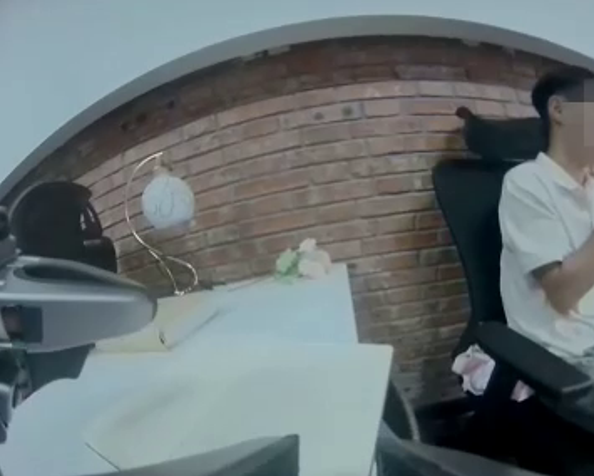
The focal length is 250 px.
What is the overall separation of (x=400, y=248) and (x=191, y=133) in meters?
0.757

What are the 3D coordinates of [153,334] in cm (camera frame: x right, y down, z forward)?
(-24.0, 14.2, 37.1)

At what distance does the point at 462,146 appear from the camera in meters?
0.711

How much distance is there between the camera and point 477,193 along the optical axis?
1.940 ft

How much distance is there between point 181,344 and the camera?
385 mm

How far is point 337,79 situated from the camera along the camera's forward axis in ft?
2.448

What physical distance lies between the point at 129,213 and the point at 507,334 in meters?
1.138

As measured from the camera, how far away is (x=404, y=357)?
78.4cm

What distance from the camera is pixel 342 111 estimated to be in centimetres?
75.2

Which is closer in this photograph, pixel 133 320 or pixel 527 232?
pixel 133 320

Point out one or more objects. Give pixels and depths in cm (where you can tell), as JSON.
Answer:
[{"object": "notebook", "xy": [250, 421]}, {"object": "brick wall", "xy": [300, 151], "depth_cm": 77.7}]

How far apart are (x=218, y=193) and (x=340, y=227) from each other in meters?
0.394

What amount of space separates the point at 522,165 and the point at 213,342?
77.3cm

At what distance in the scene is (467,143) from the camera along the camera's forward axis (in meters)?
0.594

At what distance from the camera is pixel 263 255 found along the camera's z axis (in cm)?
81.4

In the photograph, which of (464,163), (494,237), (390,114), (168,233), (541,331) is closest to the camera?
(541,331)

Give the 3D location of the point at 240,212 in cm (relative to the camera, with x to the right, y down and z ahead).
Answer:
(-17.7, -8.3, 81.2)

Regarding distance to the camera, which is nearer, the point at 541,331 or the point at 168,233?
the point at 541,331
